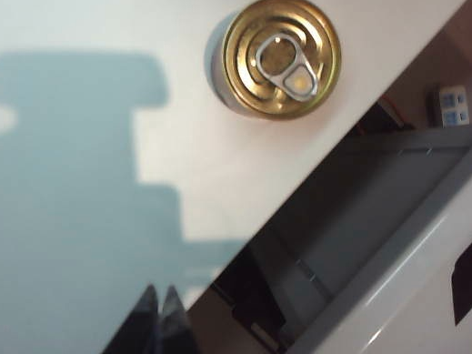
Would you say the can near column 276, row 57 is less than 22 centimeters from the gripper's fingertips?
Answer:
Yep.
